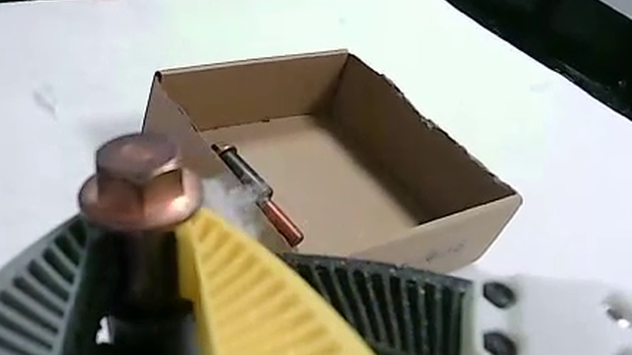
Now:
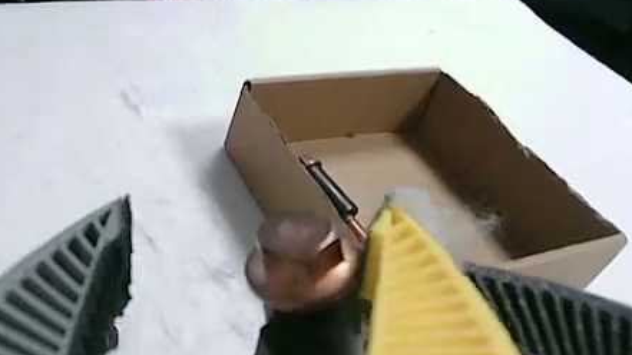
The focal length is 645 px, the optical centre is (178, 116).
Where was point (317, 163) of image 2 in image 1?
[232, 149]
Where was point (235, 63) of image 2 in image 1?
[152, 57]
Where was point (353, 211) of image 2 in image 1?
[268, 192]
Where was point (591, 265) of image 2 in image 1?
[493, 228]
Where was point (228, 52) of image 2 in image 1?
[143, 46]
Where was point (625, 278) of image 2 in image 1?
[530, 239]
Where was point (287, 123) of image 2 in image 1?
[201, 113]
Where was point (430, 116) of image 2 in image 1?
[341, 97]
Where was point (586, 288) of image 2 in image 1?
[493, 251]
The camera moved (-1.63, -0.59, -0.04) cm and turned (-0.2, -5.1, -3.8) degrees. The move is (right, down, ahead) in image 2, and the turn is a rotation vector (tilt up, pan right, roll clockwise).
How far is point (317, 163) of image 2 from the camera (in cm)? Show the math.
Match in image 1: (232, 149)
Lens distortion: small
Corrected for the turn = (232, 149) rotated by (0.2, 5.1, 3.8) degrees = (288, 153)
Shift in x = 288 − 317 = -29 px
Pixels from centre = 288 − 178 = 110 px
Depth = (focal length × move right − pixels from centre × move ahead) / shift = (645 × (-1.63) − 110 × (-0.04)) / (-29) = (-1051.35 − (-4.4)) / (-29) = -1046.95 / (-29) = 36.1 cm
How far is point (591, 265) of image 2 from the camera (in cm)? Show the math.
Match in image 1: (493, 228)
Lens distortion: small
Corrected for the turn = (493, 228) rotated by (0.2, 5.1, 3.8) degrees = (559, 255)
Shift in x = 559 − 591 = -32 px
Pixels from centre = 559 − 178 = 381 px
Depth = (focal length × move right − pixels from centre × move ahead) / shift = (645 × (-1.63) − 381 × (-0.04)) / (-32) = (-1051.35 − (-15.24)) / (-32) = -1036.11 / (-32) = 32.4 cm
